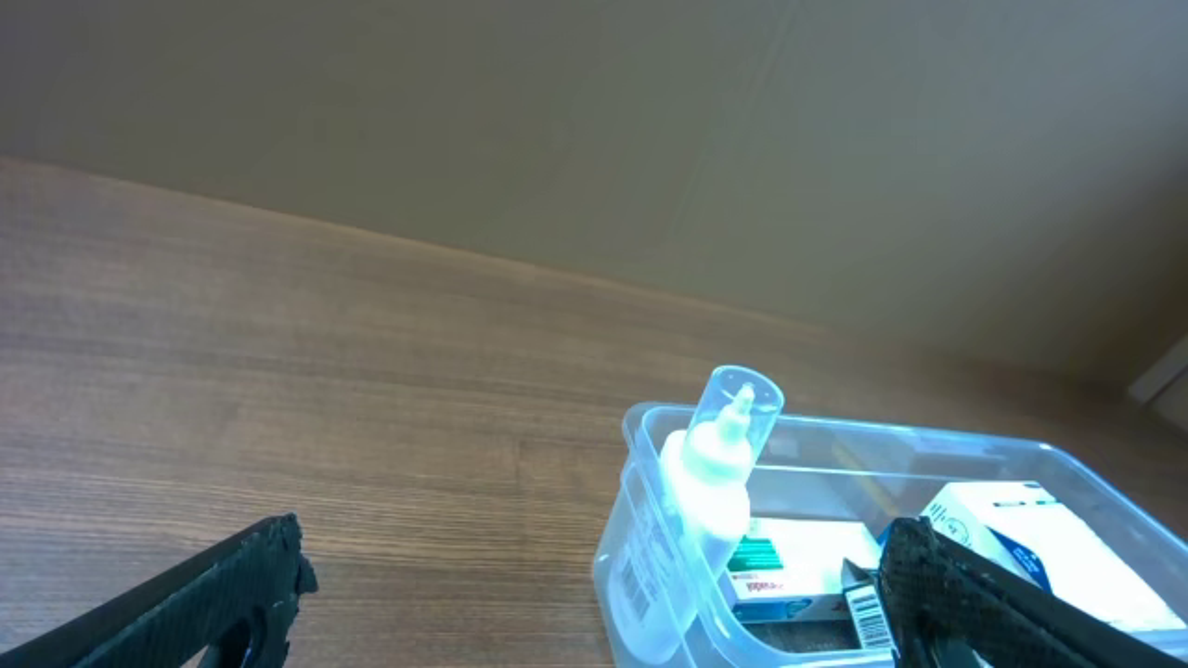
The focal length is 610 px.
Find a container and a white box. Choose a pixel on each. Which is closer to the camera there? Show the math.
Container: at (843, 470), depth: about 34.1 cm
White box: at (782, 581), depth: about 30.4 cm
Depths: 30.4 < 34.1
Closer to the camera: white box
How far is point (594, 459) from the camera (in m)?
0.393
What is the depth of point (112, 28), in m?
0.464
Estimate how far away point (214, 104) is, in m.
0.503
